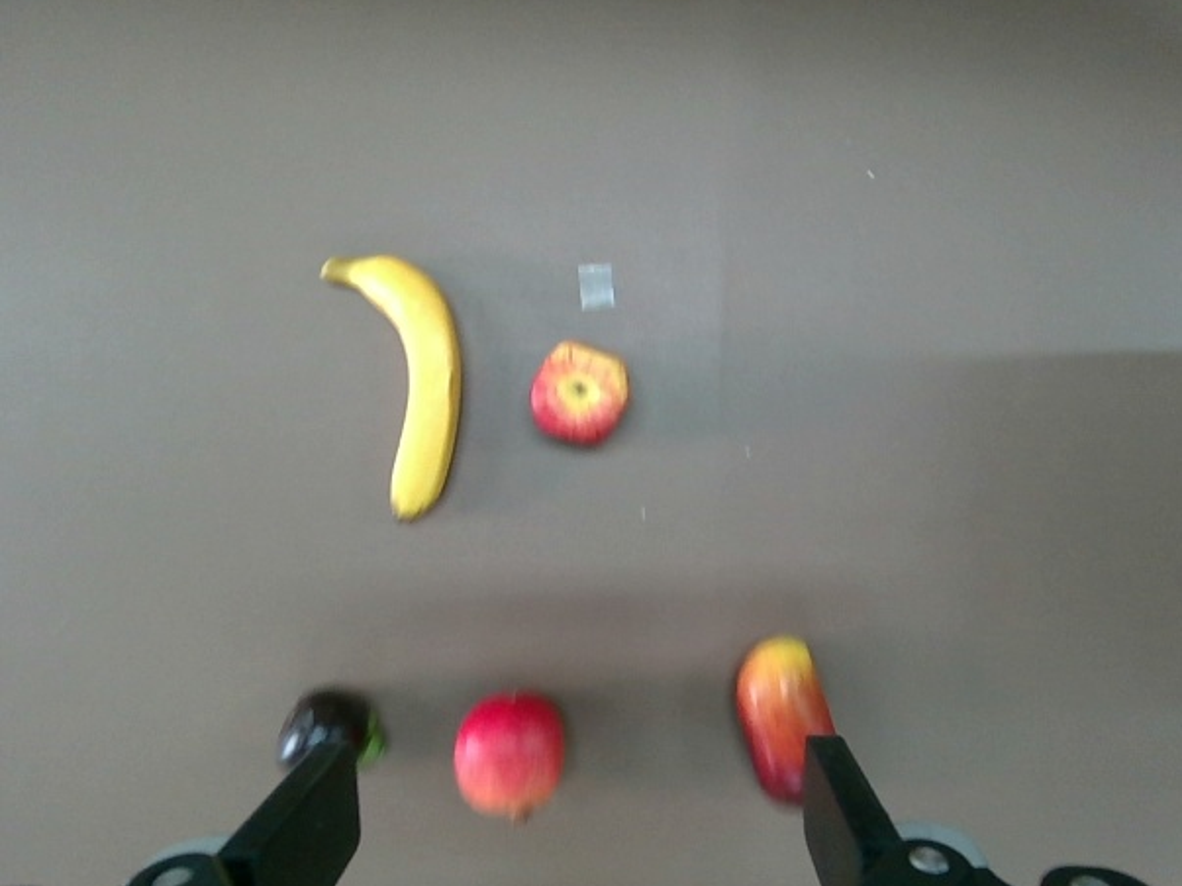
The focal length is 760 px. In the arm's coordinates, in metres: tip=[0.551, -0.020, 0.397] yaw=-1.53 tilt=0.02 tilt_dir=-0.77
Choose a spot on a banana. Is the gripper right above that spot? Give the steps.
Banana: pixel (422, 383)
Going straight down, the gripper lands at: (612, 513)
Gap right in the picture ≈ -0.128 m
Gap up in the picture ≈ 0.097 m
Picture right, in the arm's axes = (cos(yaw), sin(yaw)) = (cos(-1.53), sin(-1.53)) = (0.041, -0.999)
Picture up, in the arm's axes = (-sin(yaw), cos(yaw)) = (0.999, 0.041)
Move = gap right × picture right + gap up × picture up = -0.128 × (0.041, -0.999) + 0.097 × (0.999, 0.041) = (0.092, 0.132) m
New position = tip + move = (0.551, -0.020) + (0.092, 0.132) = (0.643, 0.112) m
Length of the move = √(0.092² + 0.132²) = 0.161 m
Lined up (within 0.02 m)? 0.161 ≥ 0.02, so no
